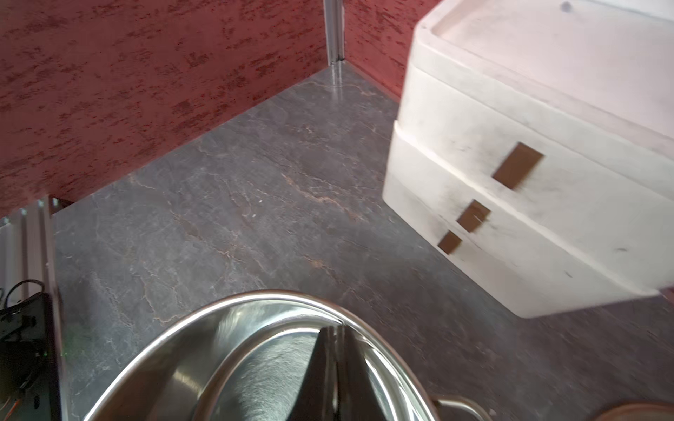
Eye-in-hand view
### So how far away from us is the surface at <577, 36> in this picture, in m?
0.207 meters.

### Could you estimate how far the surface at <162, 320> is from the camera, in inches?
13.7 inches.

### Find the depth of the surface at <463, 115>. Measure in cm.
21.3 centimeters.

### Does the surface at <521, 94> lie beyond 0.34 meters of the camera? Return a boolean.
False

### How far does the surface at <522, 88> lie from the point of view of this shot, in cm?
17.0 centimeters.

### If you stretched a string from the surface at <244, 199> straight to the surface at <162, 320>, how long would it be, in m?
0.212 meters.

